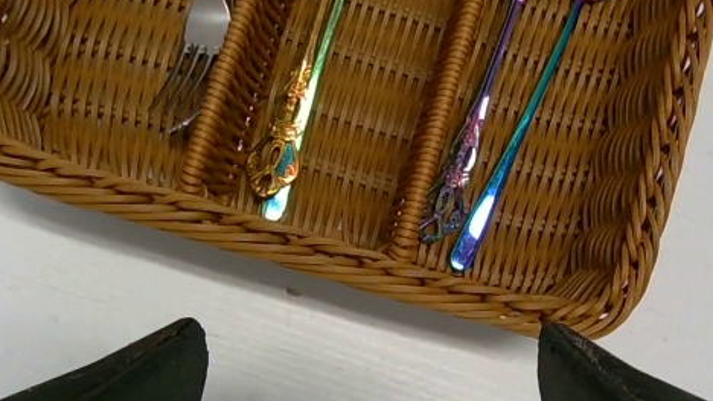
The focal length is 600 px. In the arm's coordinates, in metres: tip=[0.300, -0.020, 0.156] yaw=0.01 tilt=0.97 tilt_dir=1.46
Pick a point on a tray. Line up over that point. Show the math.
Tray: at (61, 25)
Spot straight below the gripper: (334, 325)
Error right in the image ≈ -0.126 m
Error up in the image ≈ 0.136 m
Image right, in the arm's axes = (cos(yaw), sin(yaw)) = (cos(0.01), sin(0.01)) = (1.000, 0.010)
Image up, in the arm's axes = (-sin(yaw), cos(yaw)) = (-0.010, 1.000)
Move = error right × image right + error up × image up = -0.126 × (1.000, 0.010) + 0.136 × (-0.010, 1.000) = (-0.127, 0.135) m
Goal = tip + move = (0.300, -0.020) + (-0.127, 0.135) = (0.173, 0.115) m
Distance to move = √((-0.127)² + 0.135²) = 0.185 m
Lined up to begin with (within 0.02 m)? 0.185 ≥ 0.02, so no
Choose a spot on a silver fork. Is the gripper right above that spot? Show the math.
Silver fork: at (207, 22)
Spot straight below the gripper: (334, 325)
Error right in the image ≈ -0.061 m
Error up in the image ≈ 0.142 m
Image right, in the arm's axes = (cos(yaw), sin(yaw)) = (cos(0.01), sin(0.01)) = (1.000, 0.010)
Image up, in the arm's axes = (-sin(yaw), cos(yaw)) = (-0.010, 1.000)
Move = error right × image right + error up × image up = -0.061 × (1.000, 0.010) + 0.142 × (-0.010, 1.000) = (-0.062, 0.141) m
Goal = tip + move = (0.300, -0.020) + (-0.062, 0.141) = (0.238, 0.121) m
Distance to move = √((-0.062)² + 0.141²) = 0.154 m
Lined up (within 0.02 m)? 0.154 ≥ 0.02, so no
